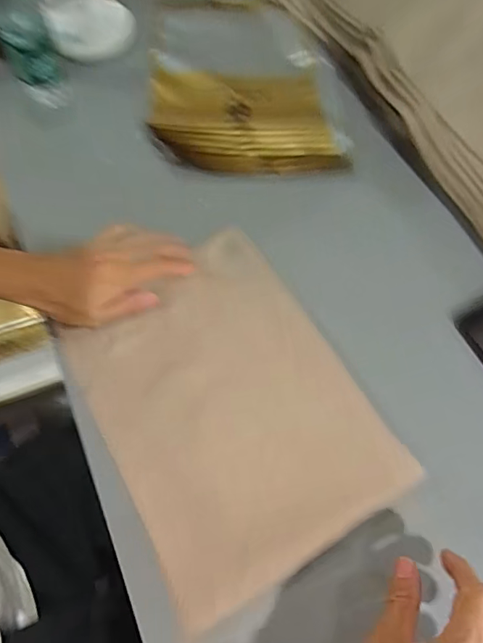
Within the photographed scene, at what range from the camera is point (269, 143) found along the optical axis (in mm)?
539

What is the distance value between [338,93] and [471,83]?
0.183m

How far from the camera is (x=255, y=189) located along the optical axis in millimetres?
548

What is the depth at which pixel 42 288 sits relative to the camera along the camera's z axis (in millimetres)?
395

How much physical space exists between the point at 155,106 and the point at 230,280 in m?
0.296

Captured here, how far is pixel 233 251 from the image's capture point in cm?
45.5

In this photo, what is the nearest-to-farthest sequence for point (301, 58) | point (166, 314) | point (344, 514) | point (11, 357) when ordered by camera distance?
point (344, 514) → point (166, 314) → point (301, 58) → point (11, 357)

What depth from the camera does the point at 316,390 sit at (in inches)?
15.99

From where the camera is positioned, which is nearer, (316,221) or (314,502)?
(314,502)

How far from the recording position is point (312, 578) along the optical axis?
0.335 m

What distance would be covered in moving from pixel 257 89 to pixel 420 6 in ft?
0.774

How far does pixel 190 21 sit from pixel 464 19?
0.417m

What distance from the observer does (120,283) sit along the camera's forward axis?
42.2 cm

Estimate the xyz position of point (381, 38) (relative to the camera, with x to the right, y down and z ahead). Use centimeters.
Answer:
(19.3, -39.0, 58.0)

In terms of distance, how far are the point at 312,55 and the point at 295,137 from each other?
22.4 cm

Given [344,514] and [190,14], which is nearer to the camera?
[344,514]

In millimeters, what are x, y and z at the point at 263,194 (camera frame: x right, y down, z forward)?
(29, -165, 547)

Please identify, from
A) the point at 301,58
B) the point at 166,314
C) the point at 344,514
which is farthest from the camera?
the point at 301,58

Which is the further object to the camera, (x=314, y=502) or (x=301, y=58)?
(x=301, y=58)

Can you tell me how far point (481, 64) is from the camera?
528 millimetres

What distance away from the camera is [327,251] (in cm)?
54.2

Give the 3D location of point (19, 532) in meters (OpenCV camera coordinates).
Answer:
(-0.233, 0.221, 0.444)

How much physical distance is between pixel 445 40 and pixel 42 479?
0.743m
